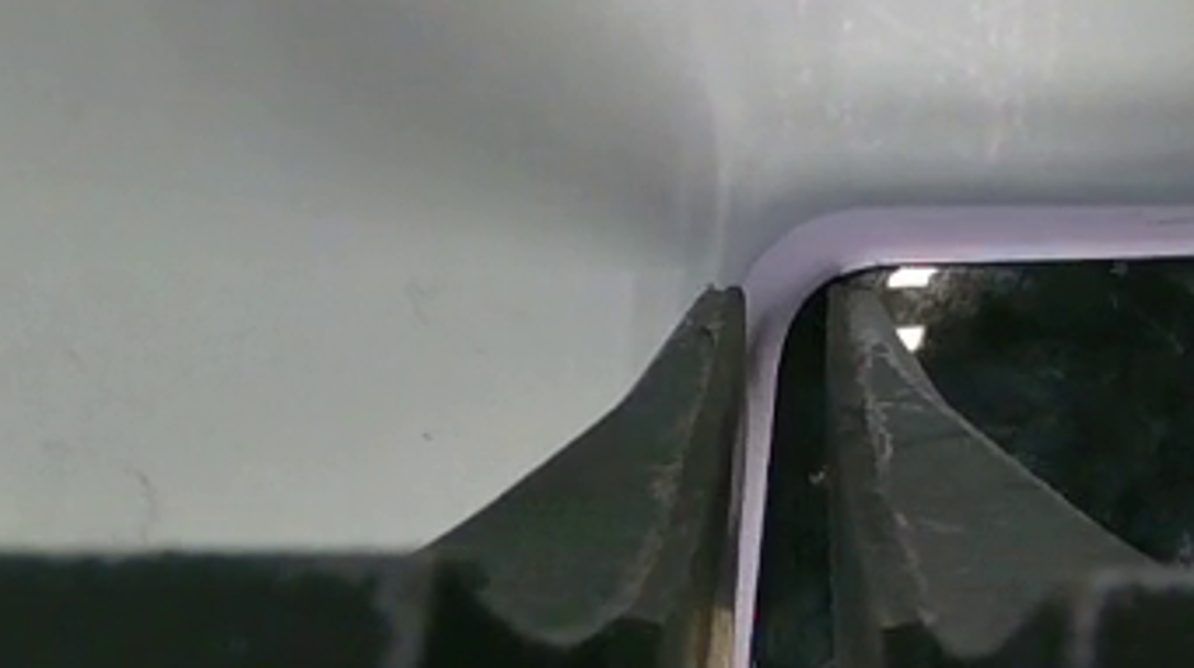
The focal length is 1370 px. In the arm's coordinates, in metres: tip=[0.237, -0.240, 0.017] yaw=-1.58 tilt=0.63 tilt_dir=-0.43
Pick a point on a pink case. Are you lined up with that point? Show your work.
Pink case: pixel (831, 246)
Spot straight below the gripper: (780, 326)
Gap right in the picture ≈ 0.007 m
Gap up in the picture ≈ 0.008 m
Picture right, in the arm's axes = (cos(yaw), sin(yaw)) = (cos(-1.58), sin(-1.58)) = (-0.009, -1.000)
Picture up, in the arm's axes = (-sin(yaw), cos(yaw)) = (1.000, -0.009)
Move = gap right × picture right + gap up × picture up = 0.007 × (-0.009, -1.000) + 0.008 × (1.000, -0.009) = (0.008, -0.007) m
New position = tip + move = (0.237, -0.240) + (0.008, -0.007) = (0.245, -0.247) m
Length of the move = √(0.008² + (-0.007)²) = 0.011 m
Lined up (within 0.02 m)? 0.011 < 0.02, so yes
